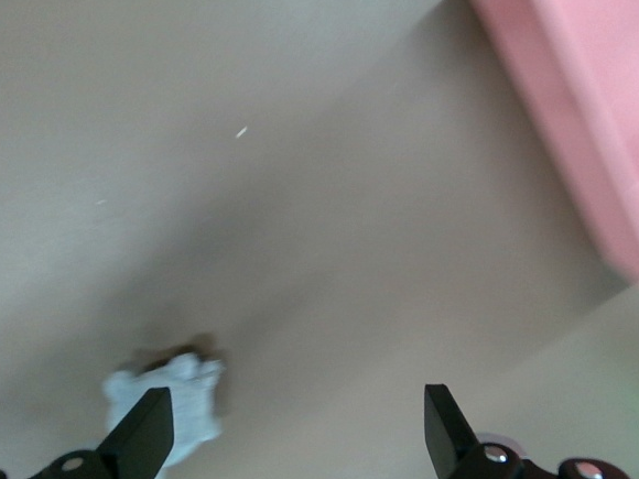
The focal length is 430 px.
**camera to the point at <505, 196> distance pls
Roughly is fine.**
37 cm

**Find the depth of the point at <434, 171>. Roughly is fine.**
36 cm

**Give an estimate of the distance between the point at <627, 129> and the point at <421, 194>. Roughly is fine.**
18 cm

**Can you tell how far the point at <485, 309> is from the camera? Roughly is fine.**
42 cm

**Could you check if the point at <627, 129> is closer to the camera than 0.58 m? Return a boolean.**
true

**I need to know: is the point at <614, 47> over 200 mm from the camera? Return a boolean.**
true

